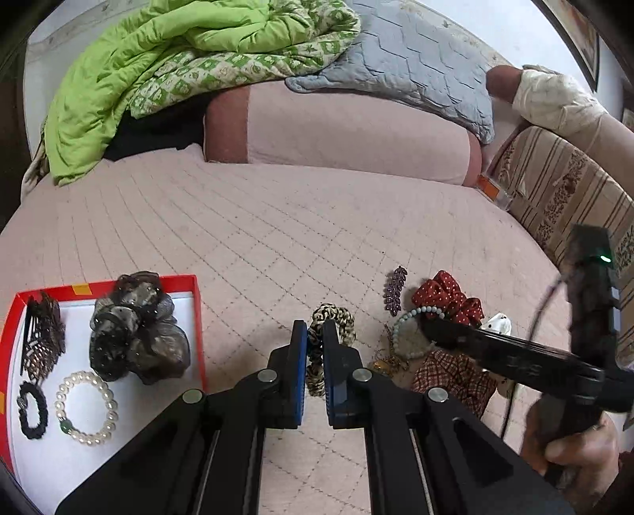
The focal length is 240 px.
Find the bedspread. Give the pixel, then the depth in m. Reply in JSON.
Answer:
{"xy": [277, 222], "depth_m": 0.318}

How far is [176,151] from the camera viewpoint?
0.43 meters

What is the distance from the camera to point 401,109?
1.596ft

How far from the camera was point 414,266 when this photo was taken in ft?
1.00

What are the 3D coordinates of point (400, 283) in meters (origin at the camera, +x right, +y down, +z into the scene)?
(0.098, 0.020, 0.268)

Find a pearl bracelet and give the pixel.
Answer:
[86, 408]

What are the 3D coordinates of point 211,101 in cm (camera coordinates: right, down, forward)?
(-22.3, -35.5, 40.4)

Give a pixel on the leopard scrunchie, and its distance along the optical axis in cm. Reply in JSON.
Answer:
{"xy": [342, 315], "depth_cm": 14.6}

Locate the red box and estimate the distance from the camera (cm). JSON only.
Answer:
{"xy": [198, 329], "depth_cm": 16.5}

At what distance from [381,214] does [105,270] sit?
0.40 metres

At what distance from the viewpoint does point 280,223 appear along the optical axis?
12.50 inches

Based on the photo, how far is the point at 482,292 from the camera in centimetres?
29.2

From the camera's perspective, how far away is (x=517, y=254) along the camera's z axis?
0.40 metres

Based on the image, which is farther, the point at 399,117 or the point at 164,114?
the point at 399,117

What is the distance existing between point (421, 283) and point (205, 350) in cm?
25.2

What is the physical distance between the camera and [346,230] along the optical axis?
1.091 ft

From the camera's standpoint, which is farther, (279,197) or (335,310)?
(279,197)

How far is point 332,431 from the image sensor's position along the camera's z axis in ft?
0.50

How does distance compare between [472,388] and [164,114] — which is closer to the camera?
[472,388]

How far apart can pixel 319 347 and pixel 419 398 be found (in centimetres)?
6.3

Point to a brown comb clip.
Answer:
(42, 337)

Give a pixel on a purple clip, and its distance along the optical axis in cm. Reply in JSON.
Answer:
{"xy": [396, 291], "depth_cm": 26.0}
